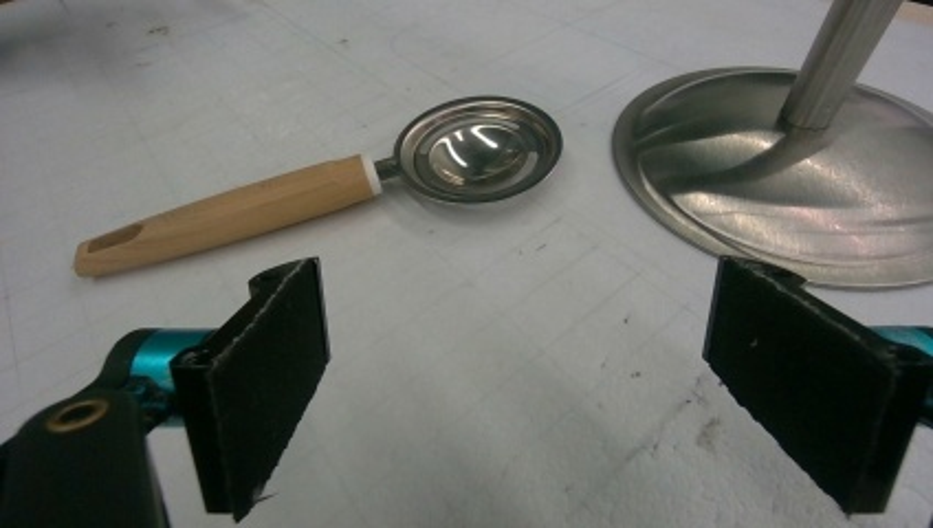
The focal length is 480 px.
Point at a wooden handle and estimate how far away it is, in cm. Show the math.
Location: (269, 203)
Edges: (75, 264), (374, 172)
Size in the image = sqrt((374 - 75)^2 + (264 - 172)^2) = 313 px
Actual size: about 12.2 cm
Distance from the camera = focal length * actual size / size in the image = 480 * 12.2 / 313 = 18.7 cm
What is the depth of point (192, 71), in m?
0.310
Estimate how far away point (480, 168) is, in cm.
20.7
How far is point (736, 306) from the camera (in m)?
0.089
